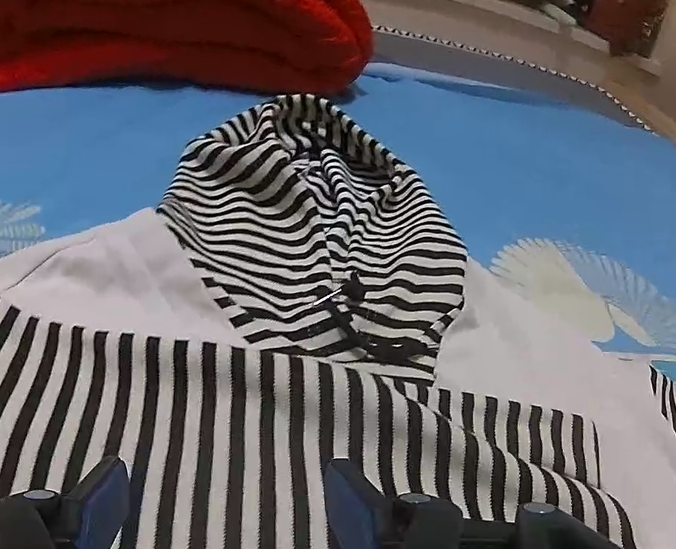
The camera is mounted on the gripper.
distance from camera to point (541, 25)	124 cm
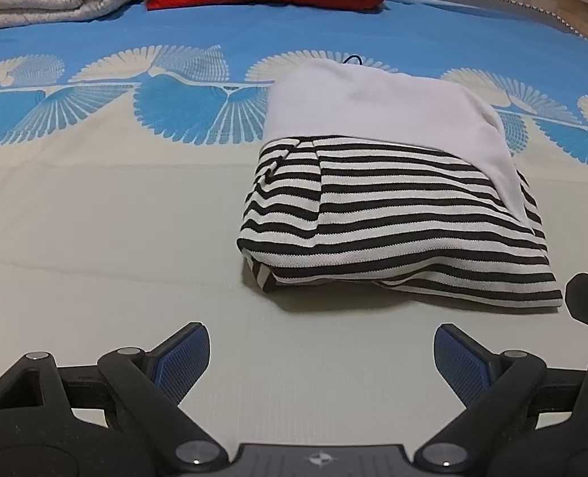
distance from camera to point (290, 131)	36 cm
